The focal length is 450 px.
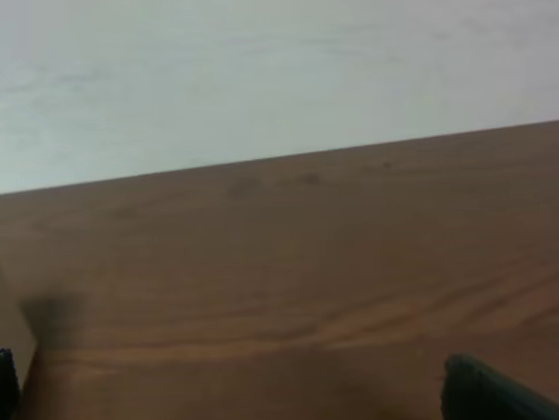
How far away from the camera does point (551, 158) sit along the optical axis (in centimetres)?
55.9

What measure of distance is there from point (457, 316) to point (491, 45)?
1.280 ft

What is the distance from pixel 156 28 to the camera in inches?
20.49

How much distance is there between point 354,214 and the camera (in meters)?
0.481

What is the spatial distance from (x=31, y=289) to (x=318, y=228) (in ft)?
0.935

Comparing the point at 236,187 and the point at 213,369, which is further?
the point at 236,187

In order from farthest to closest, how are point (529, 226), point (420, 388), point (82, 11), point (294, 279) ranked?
point (82, 11) → point (529, 226) → point (294, 279) → point (420, 388)

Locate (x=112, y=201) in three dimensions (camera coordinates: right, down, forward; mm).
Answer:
(-211, -11, 547)

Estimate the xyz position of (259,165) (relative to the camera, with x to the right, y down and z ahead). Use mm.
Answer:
(-28, -59, 605)

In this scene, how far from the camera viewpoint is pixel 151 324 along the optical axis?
13.94 inches

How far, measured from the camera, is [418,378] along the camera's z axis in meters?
0.300

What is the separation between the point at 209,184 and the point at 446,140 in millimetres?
318

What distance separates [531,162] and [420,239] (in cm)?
21.2

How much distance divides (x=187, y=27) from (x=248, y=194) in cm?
20.9

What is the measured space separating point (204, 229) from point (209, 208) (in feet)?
0.147

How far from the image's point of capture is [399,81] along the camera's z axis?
1.952 ft

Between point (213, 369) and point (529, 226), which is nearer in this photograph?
point (213, 369)

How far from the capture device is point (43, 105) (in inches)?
21.41

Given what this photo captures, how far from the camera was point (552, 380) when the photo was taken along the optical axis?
0.967 feet

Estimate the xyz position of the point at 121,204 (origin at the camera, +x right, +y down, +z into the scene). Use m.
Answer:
(-0.194, -0.007, 0.538)

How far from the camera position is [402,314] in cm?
35.1

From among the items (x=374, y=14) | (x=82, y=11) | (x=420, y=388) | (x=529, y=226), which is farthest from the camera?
(x=374, y=14)

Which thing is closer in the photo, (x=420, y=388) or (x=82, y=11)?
(x=420, y=388)
